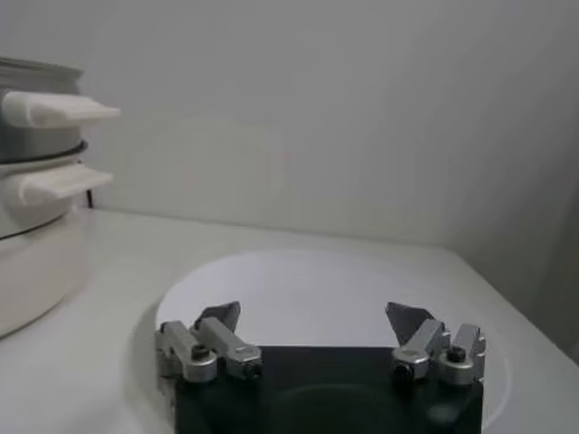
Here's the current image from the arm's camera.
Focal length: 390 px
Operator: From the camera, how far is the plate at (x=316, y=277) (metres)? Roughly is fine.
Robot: About 0.48m from the camera.
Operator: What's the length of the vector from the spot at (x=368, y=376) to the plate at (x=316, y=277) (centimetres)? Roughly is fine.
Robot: They're about 34cm apart.
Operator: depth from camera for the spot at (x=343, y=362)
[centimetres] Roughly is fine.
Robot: It's 15cm away.
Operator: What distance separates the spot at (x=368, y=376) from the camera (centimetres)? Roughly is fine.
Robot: Around 14cm.
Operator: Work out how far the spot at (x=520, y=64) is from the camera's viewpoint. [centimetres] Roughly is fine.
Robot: Roughly 60cm.
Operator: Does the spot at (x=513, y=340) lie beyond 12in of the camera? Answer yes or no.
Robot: yes
